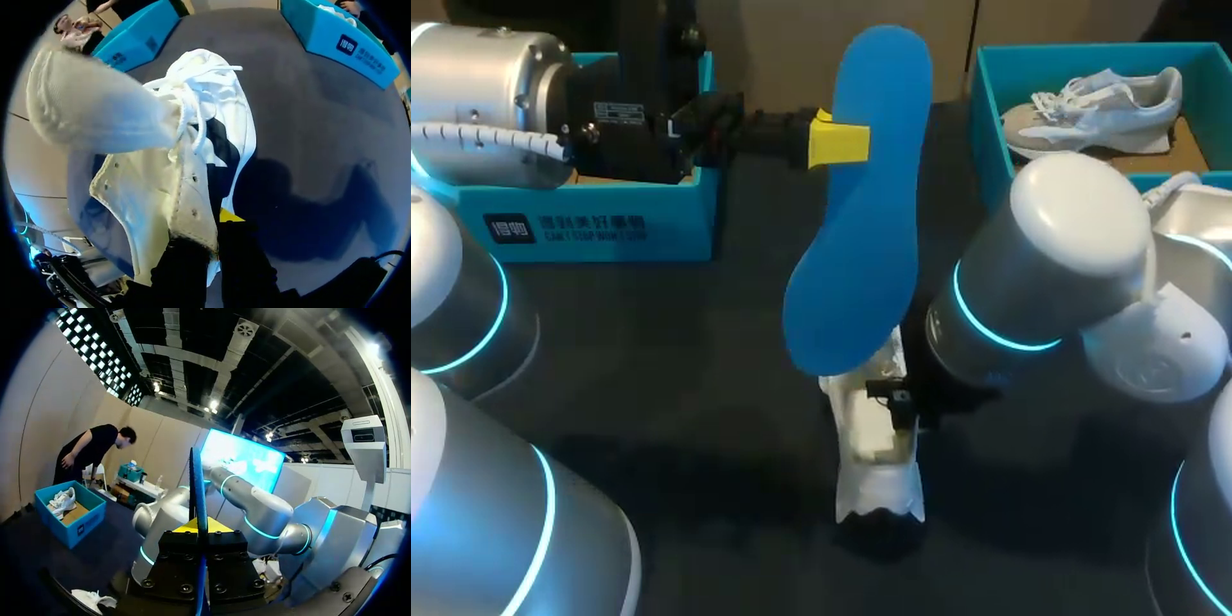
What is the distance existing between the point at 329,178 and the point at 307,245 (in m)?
0.116

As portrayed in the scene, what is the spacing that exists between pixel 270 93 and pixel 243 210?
0.197 meters

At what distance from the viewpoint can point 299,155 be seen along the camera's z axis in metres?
0.175

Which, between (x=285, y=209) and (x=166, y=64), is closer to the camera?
(x=285, y=209)

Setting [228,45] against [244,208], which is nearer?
[244,208]

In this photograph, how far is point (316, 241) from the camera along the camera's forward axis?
145 millimetres

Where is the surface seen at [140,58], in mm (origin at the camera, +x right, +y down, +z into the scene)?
(-216, -291, 269)

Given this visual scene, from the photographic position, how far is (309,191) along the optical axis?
0.164 meters

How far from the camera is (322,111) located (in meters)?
0.173

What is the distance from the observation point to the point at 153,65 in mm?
282

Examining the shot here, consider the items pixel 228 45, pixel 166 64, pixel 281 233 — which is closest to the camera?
pixel 281 233

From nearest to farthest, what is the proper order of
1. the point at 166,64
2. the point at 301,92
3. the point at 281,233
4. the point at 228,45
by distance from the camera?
the point at 281,233, the point at 301,92, the point at 228,45, the point at 166,64

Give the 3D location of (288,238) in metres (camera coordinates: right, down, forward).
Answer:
(0.115, 0.126, 0.161)

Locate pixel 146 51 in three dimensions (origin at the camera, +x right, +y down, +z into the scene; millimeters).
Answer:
(-189, -295, 249)

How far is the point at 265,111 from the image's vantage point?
0.647ft

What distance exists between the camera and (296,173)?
0.570 ft

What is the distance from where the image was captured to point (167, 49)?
0.284m

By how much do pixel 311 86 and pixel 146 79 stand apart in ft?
1.247

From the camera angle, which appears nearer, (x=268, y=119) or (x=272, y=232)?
(x=272, y=232)

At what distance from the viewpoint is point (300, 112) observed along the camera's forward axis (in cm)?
18.3

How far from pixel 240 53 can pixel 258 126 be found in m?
0.180

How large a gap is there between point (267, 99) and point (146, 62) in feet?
1.180

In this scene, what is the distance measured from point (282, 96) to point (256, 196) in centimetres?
17.1
